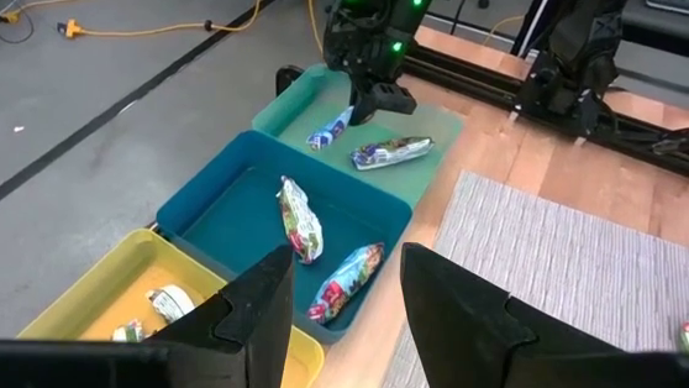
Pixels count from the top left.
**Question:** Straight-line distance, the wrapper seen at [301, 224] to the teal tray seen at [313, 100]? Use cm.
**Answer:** 26.9 centimetres

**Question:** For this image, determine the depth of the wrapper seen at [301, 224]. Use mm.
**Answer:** 504 millimetres

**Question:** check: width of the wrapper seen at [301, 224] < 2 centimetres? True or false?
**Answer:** False

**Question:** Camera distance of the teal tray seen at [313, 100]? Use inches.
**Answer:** 27.0 inches

